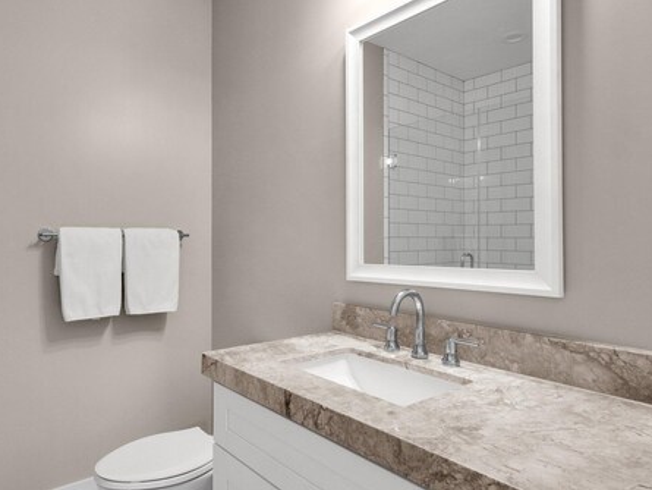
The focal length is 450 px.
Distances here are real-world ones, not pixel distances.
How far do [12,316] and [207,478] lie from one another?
1.00 metres

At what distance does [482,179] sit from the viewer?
121cm

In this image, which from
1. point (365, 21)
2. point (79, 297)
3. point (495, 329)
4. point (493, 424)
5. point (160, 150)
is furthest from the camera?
point (160, 150)

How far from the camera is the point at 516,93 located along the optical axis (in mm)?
1131

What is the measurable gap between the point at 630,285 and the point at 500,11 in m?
0.72

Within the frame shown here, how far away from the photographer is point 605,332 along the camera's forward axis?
3.29 feet

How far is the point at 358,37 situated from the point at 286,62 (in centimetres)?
41

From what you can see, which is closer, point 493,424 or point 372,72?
point 493,424

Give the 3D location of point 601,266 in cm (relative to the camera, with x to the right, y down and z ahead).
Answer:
(58, 4, 101)

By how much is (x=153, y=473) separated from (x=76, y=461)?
0.69m

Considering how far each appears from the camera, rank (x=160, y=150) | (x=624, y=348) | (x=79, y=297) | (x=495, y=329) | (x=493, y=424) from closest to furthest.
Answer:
(x=493, y=424), (x=624, y=348), (x=495, y=329), (x=79, y=297), (x=160, y=150)

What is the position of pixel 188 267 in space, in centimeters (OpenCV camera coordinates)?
(-70, 11, 220)

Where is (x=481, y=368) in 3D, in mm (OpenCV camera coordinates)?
(376, 304, 1142)

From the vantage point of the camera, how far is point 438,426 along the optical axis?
77cm

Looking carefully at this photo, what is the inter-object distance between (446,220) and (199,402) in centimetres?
160

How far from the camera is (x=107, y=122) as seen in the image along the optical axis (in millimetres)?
1898

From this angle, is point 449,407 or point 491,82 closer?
point 449,407

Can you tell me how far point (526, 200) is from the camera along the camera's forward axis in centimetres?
112

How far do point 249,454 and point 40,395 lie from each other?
47.3 inches

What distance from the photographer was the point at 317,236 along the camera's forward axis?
5.50 ft

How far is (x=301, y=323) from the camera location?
68.7 inches

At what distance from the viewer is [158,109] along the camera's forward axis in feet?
6.77

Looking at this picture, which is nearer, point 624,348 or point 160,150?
point 624,348
